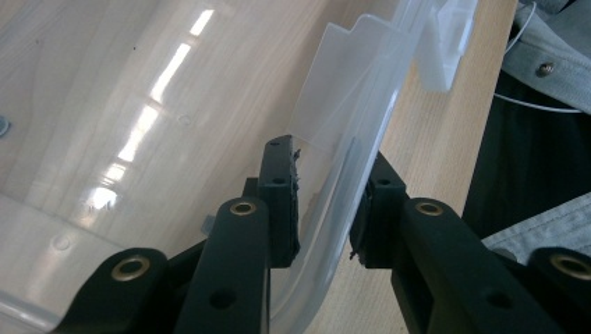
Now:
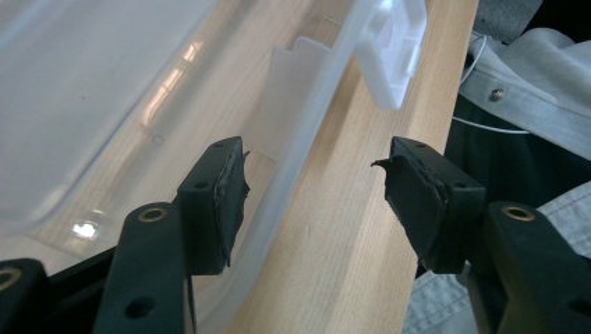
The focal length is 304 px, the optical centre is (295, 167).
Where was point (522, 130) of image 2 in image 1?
[572, 108]
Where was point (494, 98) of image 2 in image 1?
[541, 73]
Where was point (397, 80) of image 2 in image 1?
[447, 58]
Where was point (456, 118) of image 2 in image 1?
[496, 95]
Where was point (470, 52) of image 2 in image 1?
[516, 22]
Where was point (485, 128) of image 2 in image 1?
[528, 108]
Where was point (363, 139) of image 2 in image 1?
[398, 120]
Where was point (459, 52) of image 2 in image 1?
[504, 23]
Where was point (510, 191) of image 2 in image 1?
[554, 177]
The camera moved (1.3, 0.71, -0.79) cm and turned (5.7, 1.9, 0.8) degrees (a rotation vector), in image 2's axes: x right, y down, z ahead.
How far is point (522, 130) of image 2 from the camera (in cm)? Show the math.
Same point in image 1: (572, 108)
Lens distortion: small
With the camera's turn undone = (572, 108) rotated by (-5.7, -1.9, -0.8) degrees = (550, 137)
Disparity in x = 550 - 522 = 28 px
Pixels from centre = 550 - 295 = 255 px
Depth = (focal length × move right - pixels from centre × move ahead) / disparity = (304 × 1.3 - 255 × (-0.79)) / 28 = (395.2 - (-201.45)) / 28 = 596.65 / 28 = 21.3 cm
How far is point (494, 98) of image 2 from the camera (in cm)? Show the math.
Same point in image 1: (541, 73)
Lens distortion: small
With the camera's turn undone = (541, 73) rotated by (-5.7, -1.9, -0.8) degrees = (518, 104)
Disparity in x = 518 - 494 = 24 px
Pixels from centre = 518 - 295 = 223 px
Depth = (focal length × move right - pixels from centre × move ahead) / disparity = (304 × 1.3 - 223 × (-0.79)) / 24 = (395.2 - (-176.17)) / 24 = 571.37 / 24 = 23.8 cm
